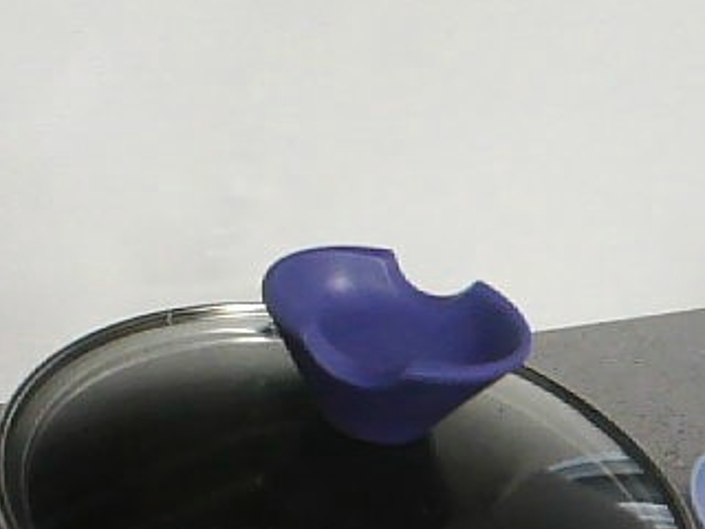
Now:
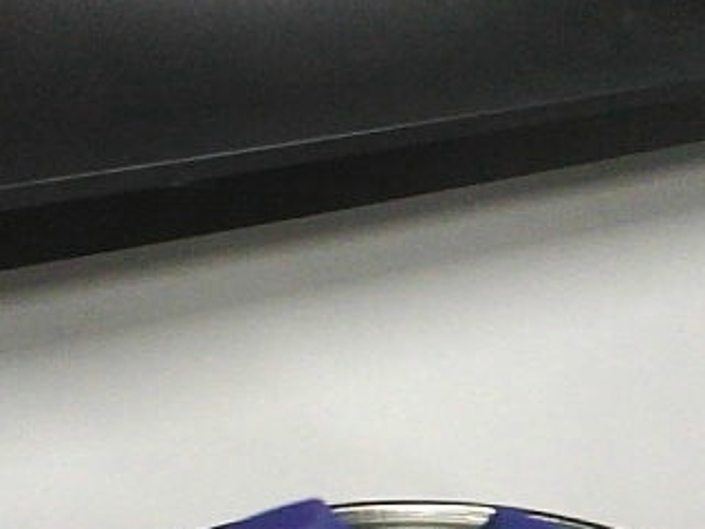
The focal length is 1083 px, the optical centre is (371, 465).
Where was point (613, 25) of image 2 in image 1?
out of view
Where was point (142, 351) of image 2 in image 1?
out of view
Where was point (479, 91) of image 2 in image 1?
out of view
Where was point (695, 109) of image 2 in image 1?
out of view
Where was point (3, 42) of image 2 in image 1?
out of view
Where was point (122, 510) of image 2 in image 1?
out of view
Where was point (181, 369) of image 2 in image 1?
out of view
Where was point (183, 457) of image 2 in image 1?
out of view
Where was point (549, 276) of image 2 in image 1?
out of view
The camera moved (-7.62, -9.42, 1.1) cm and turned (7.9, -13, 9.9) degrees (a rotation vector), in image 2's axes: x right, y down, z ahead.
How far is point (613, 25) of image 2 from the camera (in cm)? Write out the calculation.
Match in image 1: out of view, so can't triangulate
Depth by eye ≈ 35.4 cm
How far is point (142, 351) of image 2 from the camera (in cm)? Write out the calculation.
Match in image 1: out of view, so can't triangulate
Depth by eye ≈ 37.1 cm
